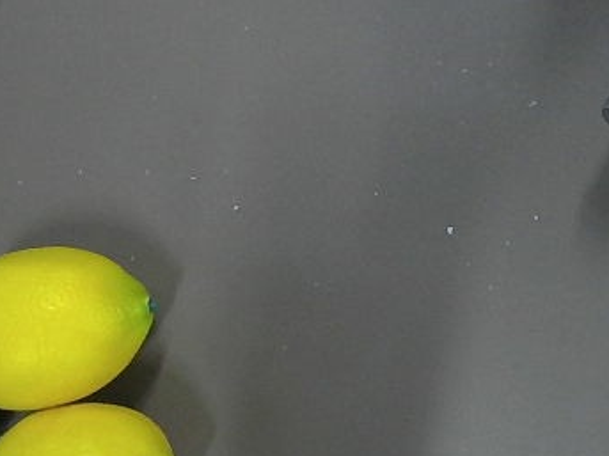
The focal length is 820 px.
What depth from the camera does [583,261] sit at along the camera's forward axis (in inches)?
13.33

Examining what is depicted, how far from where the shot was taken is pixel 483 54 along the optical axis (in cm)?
35.5

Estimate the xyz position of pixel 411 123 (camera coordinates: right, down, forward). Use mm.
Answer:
(47, -46, 361)

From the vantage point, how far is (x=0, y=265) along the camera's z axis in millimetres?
348

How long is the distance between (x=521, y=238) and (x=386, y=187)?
0.207 ft

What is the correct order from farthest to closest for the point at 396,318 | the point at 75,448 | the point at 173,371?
the point at 173,371 > the point at 396,318 > the point at 75,448

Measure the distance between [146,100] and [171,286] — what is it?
0.088m

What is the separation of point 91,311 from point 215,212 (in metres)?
0.073

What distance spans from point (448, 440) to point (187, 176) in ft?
0.548

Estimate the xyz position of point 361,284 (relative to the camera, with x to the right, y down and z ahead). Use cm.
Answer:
(2.5, 2.5, 36.2)

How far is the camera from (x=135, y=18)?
39.6 cm

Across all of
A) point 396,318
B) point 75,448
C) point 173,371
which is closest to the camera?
point 75,448

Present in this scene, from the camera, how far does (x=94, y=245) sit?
393 millimetres

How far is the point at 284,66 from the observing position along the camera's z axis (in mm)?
377

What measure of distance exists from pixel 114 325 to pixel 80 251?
0.040 m

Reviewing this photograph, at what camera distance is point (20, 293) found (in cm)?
33.7

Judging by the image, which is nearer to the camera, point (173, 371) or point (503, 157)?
point (503, 157)

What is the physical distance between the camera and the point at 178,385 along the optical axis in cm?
37.9

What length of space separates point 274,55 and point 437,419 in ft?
0.586

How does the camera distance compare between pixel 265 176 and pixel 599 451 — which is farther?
pixel 265 176

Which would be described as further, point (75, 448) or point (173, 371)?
point (173, 371)

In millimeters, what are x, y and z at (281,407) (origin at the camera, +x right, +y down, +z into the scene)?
(-10, 80, 367)

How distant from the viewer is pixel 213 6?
38.7 cm
